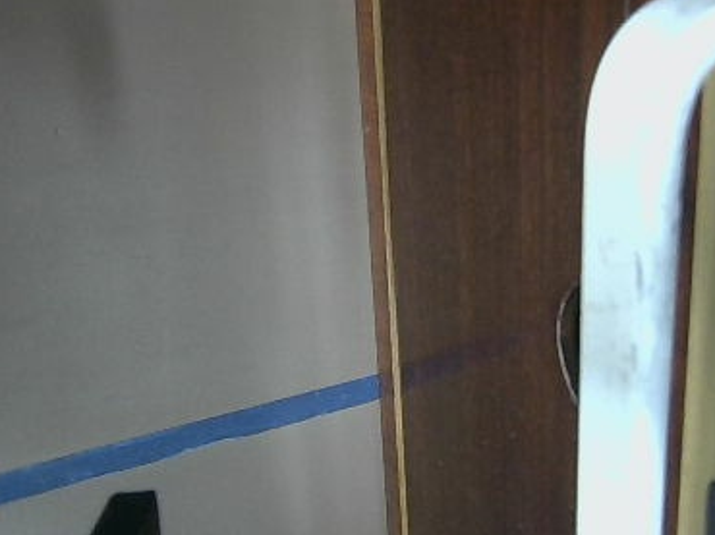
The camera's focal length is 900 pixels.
Determine how far the end effector tips are from the white handle @ (632, 358). I need it in cm. Roughly is fine. Return JSON.
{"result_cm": 5}
